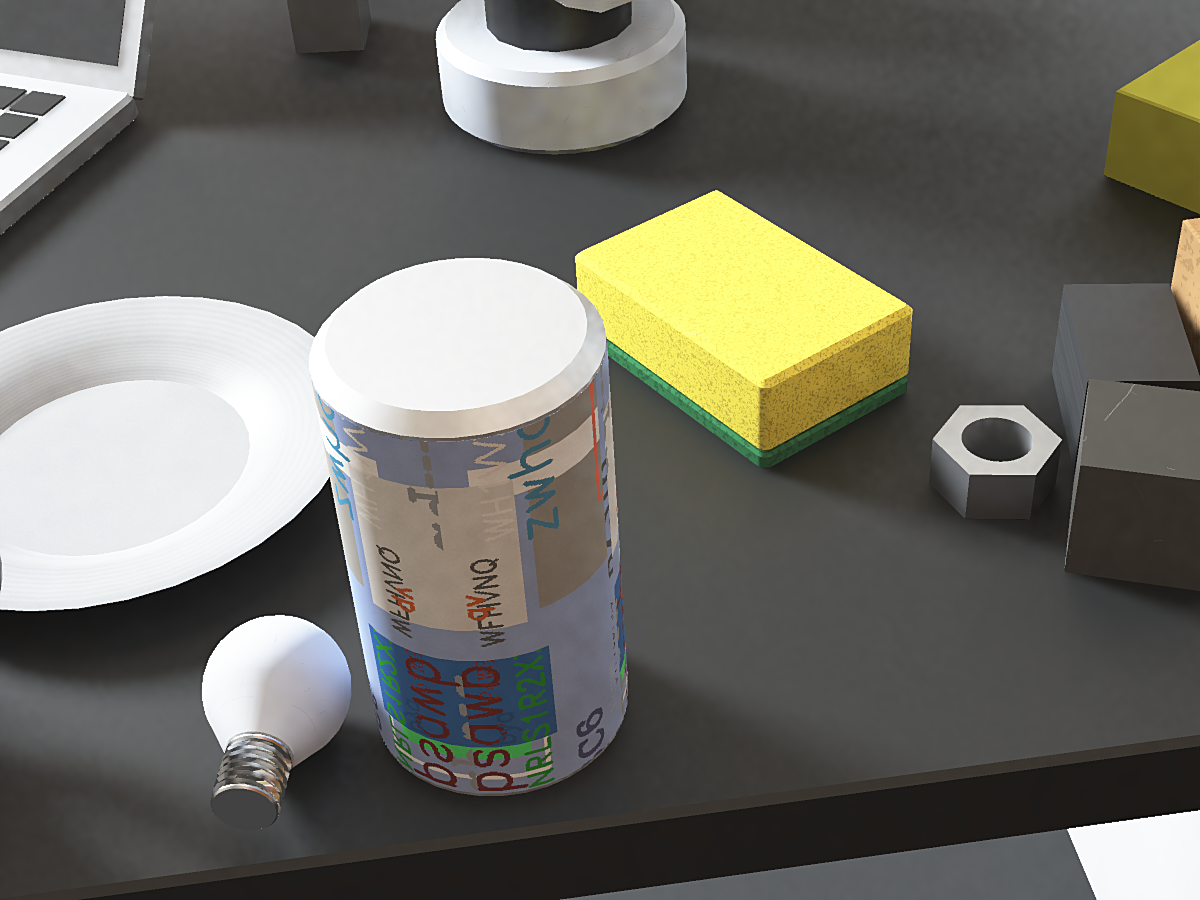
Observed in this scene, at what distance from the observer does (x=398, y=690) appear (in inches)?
17.02

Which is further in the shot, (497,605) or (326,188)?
(326,188)

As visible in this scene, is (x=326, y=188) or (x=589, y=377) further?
(x=326, y=188)

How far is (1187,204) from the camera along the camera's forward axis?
0.641 m

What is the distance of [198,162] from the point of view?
0.706 m

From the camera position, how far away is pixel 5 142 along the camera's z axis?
0.700 meters

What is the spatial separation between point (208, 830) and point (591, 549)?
124mm

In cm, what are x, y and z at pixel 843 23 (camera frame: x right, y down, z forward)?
(10.4, -18.3, 77.0)

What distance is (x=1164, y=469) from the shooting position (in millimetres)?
474

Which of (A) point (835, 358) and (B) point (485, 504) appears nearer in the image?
(B) point (485, 504)

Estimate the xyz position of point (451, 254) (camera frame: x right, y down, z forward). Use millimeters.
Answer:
(-53, -70, 645)

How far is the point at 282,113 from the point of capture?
73.4 centimetres

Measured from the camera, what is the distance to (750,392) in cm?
52.9

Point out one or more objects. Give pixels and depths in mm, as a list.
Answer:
- can [478,519]: 388 mm
- sponge [746,326]: 544 mm

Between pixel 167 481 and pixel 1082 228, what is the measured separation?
1.076 ft

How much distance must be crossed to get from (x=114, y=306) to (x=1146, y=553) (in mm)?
342

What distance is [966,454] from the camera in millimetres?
517

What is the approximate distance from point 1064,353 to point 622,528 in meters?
0.148
